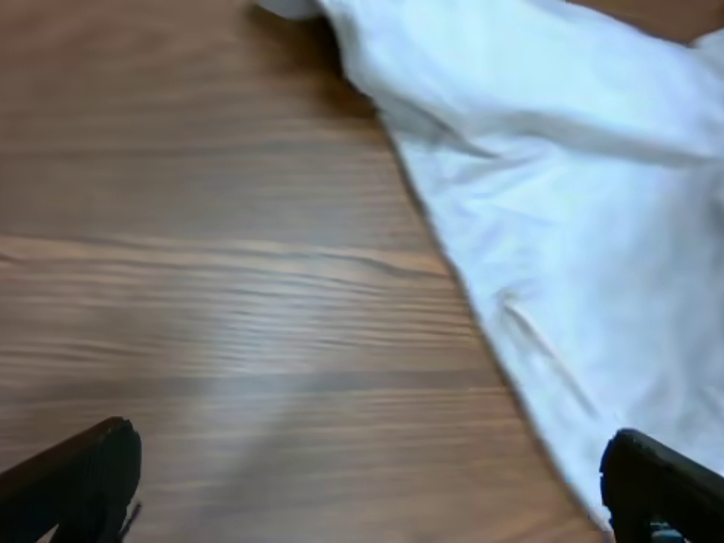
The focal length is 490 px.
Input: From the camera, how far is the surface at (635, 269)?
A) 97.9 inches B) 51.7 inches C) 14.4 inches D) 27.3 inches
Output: C)
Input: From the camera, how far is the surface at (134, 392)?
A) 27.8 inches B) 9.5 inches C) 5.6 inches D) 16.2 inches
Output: B)
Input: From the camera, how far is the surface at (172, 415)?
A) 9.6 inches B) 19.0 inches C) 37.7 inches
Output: A)
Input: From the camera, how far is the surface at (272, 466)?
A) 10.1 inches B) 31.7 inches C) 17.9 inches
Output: A)
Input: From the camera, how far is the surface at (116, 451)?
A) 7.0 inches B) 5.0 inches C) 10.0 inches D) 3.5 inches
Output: D)
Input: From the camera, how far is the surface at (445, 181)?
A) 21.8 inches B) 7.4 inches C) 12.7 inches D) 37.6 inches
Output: C)
